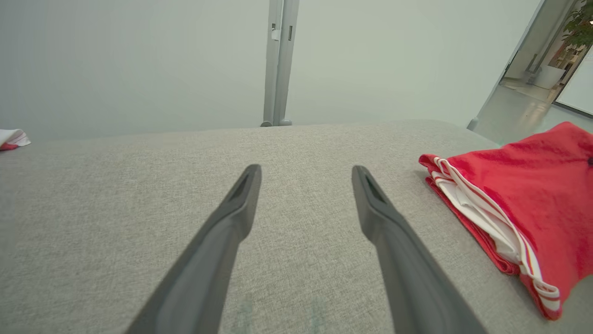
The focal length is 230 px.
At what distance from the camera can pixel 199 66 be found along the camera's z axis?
554 mm

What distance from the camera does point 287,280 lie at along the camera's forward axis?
0.548ft

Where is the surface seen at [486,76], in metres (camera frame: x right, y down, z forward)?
(0.820, -0.361, 0.951)

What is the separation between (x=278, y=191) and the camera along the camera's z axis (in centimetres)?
24.5

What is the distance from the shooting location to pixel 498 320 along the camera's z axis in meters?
0.167

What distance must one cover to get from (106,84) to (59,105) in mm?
114

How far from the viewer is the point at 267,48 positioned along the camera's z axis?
59.4cm

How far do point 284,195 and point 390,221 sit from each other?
0.171m

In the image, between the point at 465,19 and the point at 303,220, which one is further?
the point at 465,19

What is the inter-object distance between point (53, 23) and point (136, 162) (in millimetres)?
424

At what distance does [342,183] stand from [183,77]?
494mm

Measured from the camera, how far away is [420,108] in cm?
92.7

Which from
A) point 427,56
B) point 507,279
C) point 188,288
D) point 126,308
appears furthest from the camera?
point 427,56

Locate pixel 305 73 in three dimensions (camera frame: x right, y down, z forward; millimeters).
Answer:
(26, -257, 678)

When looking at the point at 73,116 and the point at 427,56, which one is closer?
the point at 73,116

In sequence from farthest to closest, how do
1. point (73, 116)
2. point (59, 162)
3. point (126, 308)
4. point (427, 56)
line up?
point (427, 56)
point (73, 116)
point (59, 162)
point (126, 308)

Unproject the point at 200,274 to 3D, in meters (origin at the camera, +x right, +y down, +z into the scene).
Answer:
(-0.026, 0.031, 0.061)

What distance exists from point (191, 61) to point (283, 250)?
1.743 ft

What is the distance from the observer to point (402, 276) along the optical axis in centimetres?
6.3

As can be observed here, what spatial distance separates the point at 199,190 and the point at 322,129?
0.260 metres

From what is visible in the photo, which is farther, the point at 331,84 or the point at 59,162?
the point at 331,84

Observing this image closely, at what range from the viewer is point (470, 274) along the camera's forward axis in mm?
195

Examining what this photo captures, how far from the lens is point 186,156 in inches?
11.05
